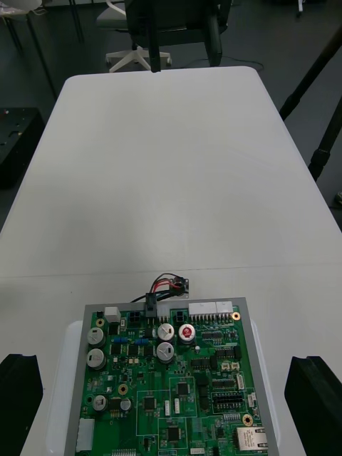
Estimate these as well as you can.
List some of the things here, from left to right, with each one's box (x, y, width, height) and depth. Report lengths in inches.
black metal box: [0, 108, 44, 81]; 72.1 in
green circuit board: [76, 306, 192, 150]; 10.7 in
white chair: [96, 0, 76, 73]; 91.3 in
black office chair: [97, 0, 134, 72]; 12.2 in
black tripod: [279, 26, 63, 155]; 37.7 in

